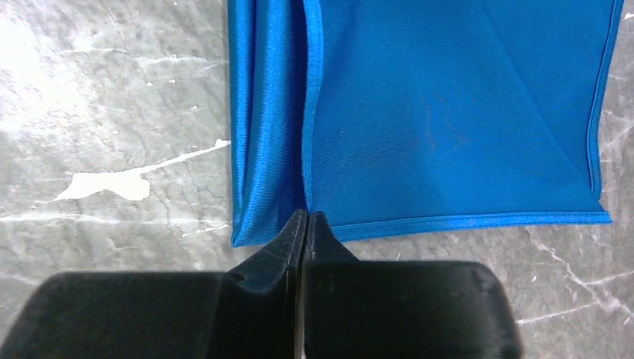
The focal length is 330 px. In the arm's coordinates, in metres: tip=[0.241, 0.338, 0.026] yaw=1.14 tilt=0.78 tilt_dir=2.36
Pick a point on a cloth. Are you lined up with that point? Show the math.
Cloth: pixel (416, 104)
Spot straight below the gripper: (301, 210)
Offset right in the image ~ 0.064 m
Offset up in the image ~ 0.054 m
Image right, in the arm's axes = (cos(yaw), sin(yaw)) = (cos(1.14), sin(1.14)) = (0.418, 0.909)
Image up, in the arm's axes = (-sin(yaw), cos(yaw)) = (-0.909, 0.418)
Move = offset right * image right + offset up * image up = 0.064 * (0.418, 0.909) + 0.054 * (-0.909, 0.418) = (-0.022, 0.081) m
Goal = tip + move = (0.241, 0.338) + (-0.022, 0.081) = (0.219, 0.419) m
Distance to move = sqrt((-0.022)**2 + 0.081**2) = 0.084 m
Lined up (within 0.02 m)? 0.084 >= 0.02, so no
